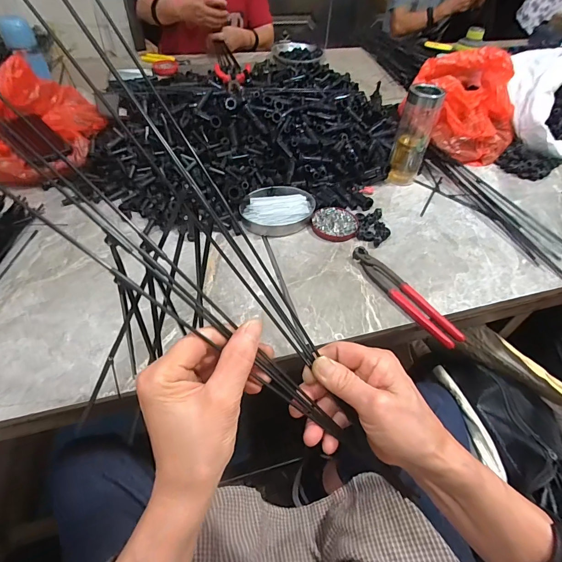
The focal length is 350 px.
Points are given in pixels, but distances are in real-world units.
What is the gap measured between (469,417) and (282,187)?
511 millimetres

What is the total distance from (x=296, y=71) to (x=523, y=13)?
1.601 meters

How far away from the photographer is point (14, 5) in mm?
1287

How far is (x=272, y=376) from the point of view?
0.267 metres

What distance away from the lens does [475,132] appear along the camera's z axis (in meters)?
0.749

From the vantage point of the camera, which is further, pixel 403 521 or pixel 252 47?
pixel 252 47

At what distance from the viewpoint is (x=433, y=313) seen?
19.20 inches

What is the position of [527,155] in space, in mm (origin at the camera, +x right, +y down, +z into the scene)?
(548, -279, 768)

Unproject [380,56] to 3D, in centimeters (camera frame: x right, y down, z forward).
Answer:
(34.1, -76.5, 117.8)

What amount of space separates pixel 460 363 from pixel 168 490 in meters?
0.613

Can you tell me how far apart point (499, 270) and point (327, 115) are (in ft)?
1.610

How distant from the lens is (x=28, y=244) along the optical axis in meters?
0.547

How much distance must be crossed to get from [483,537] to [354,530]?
0.849 ft

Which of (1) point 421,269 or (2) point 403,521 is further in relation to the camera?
(1) point 421,269

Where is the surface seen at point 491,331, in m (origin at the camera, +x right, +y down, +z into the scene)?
(0.385, 0.092, 0.632)

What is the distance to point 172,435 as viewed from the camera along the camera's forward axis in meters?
0.218

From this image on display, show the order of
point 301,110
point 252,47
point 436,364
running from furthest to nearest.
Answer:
point 252,47 → point 301,110 → point 436,364

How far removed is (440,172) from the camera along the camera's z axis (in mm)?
735

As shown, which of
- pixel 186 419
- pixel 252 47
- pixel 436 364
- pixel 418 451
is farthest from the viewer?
pixel 252 47

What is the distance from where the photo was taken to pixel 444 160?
74.2cm

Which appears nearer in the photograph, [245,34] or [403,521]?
[403,521]

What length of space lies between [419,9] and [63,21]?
1475mm

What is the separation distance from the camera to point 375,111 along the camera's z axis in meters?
0.792
